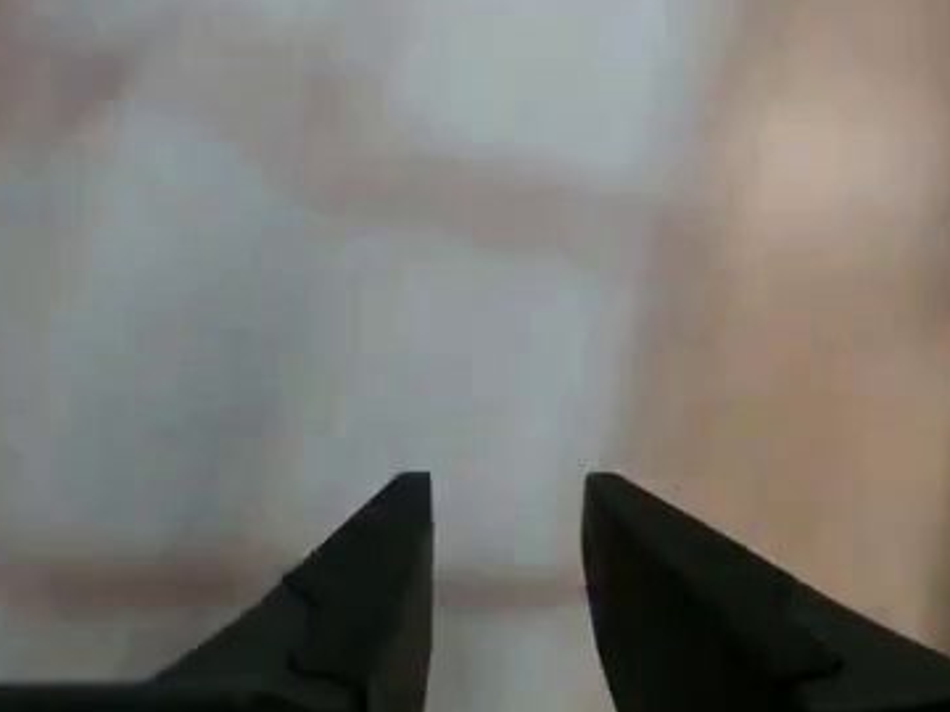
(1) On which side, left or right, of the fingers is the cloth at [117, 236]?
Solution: I'd say left.
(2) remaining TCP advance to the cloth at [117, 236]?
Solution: Close to 31 mm.
